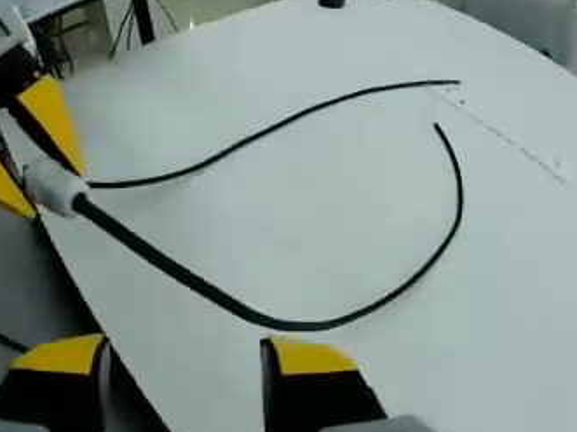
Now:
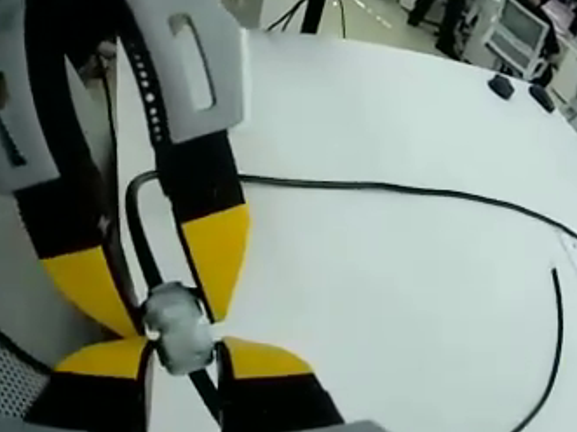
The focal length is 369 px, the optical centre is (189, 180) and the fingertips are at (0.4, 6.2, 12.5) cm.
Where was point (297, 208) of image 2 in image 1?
[186, 184]
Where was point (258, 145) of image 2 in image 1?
[138, 153]
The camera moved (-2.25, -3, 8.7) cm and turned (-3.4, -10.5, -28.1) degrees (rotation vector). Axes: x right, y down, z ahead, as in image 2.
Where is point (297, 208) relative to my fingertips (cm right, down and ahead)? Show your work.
In image 1: (186, 184)
Lens distortion: too large to triangulate
Depth ≈ 30.1 cm
Right of the camera ≈ 9.1 cm
Down from the camera ≈ 2.4 cm
From the fingertips = (right, down, depth) - fingertips = (9.1, 2.4, 30.1) - (0.4, 6.2, 12.5) = (8.7, -3.8, 17.6) cm
If I closed now, would that point be between the fingertips? no
